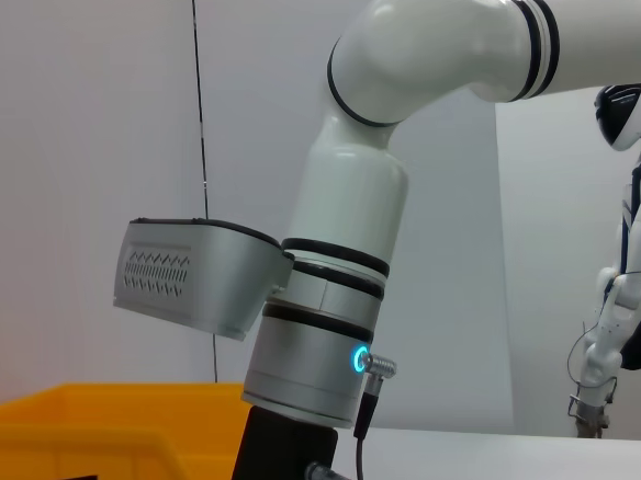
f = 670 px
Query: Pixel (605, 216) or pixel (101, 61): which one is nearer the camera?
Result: pixel (101, 61)
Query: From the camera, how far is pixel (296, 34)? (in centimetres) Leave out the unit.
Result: 91.2
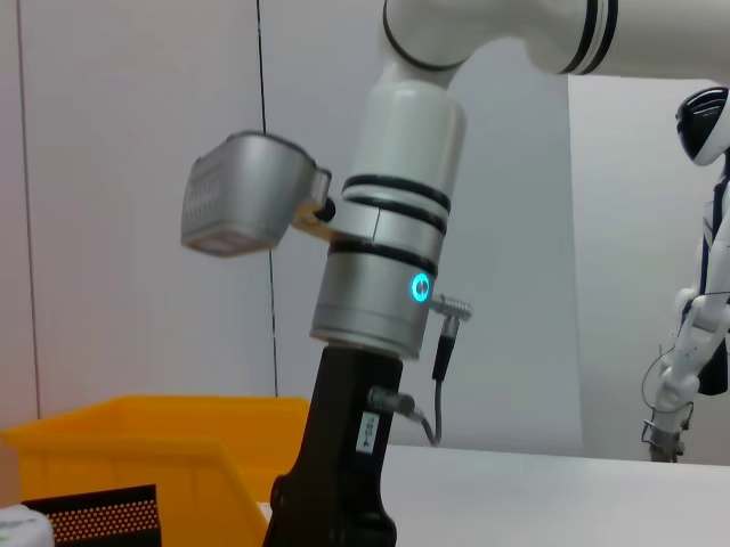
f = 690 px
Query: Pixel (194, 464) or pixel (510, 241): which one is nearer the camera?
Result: pixel (194, 464)
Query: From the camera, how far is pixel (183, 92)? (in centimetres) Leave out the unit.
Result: 80.9
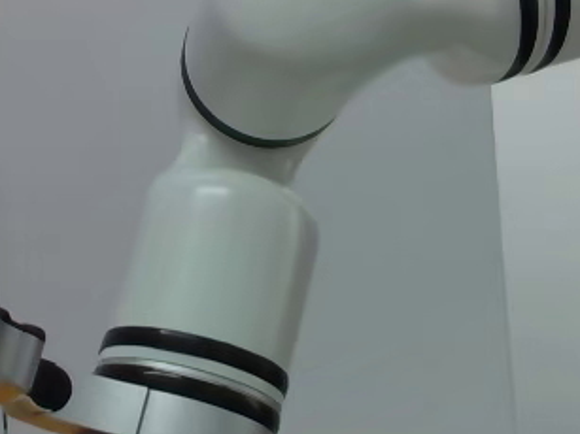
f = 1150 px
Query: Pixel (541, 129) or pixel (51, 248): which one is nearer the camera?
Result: pixel (51, 248)
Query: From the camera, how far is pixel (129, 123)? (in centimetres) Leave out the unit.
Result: 91.3
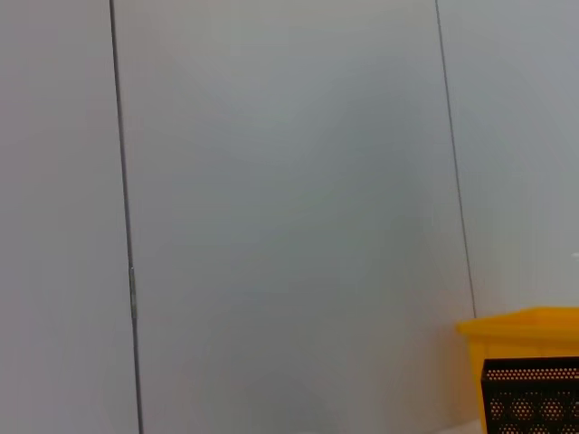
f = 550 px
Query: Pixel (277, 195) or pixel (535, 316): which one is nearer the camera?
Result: pixel (277, 195)
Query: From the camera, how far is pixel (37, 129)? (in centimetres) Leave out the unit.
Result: 44.9
